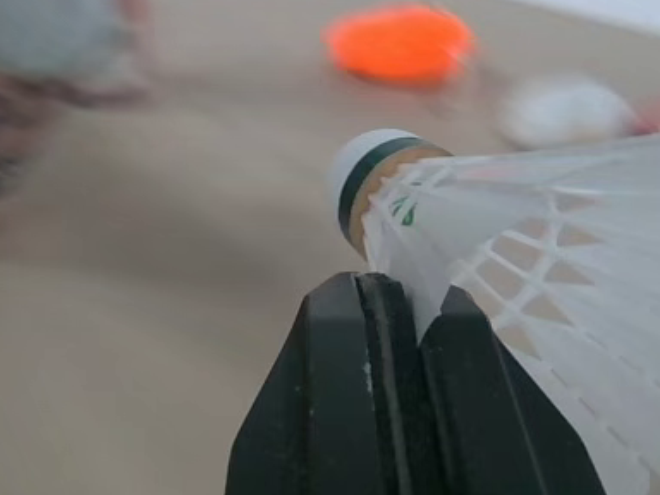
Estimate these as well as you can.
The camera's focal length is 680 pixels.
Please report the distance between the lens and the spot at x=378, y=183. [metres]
Around 0.112 m.

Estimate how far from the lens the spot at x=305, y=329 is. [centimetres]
About 7.3 cm from the camera.

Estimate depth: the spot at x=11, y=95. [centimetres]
The spot at x=11, y=95 sits about 22.9 cm away.

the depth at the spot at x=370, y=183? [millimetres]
Maybe 115 mm.

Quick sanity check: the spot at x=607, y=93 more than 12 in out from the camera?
yep

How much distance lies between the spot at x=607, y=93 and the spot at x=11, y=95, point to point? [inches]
12.6 in

